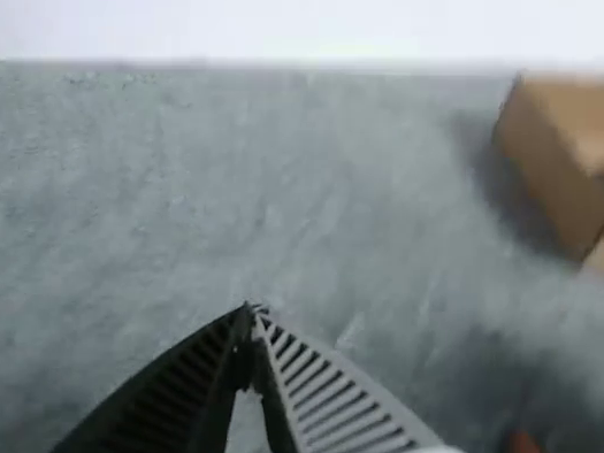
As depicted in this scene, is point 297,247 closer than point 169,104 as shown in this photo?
Yes

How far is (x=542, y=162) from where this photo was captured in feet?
1.115

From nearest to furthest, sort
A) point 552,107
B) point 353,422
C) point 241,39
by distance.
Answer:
1. point 353,422
2. point 552,107
3. point 241,39

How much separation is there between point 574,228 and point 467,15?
240 mm

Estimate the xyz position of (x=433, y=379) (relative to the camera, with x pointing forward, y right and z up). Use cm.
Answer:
(22.5, 5.6, -6.6)

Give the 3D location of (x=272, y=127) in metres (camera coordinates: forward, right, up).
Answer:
(0.375, -0.022, 0.072)

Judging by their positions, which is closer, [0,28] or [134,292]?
[134,292]

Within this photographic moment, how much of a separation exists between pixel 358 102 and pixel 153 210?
203 mm

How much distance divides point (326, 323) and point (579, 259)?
0.150 metres

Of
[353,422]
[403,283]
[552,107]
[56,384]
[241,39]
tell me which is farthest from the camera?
[241,39]

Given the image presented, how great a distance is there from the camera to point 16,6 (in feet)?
1.238

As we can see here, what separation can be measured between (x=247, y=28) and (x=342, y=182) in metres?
0.173

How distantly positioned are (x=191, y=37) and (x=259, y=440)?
1.081ft

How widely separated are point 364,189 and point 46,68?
0.872ft

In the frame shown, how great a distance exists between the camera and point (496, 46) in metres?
0.482

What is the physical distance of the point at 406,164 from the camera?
356mm

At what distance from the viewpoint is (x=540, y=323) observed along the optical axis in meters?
0.258

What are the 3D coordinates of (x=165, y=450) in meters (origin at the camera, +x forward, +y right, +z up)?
(0.082, -0.022, -0.036)

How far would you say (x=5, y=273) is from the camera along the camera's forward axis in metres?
0.244

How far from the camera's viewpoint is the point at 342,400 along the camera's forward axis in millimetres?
95

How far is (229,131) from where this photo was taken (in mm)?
363

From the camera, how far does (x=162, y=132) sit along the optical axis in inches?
13.85
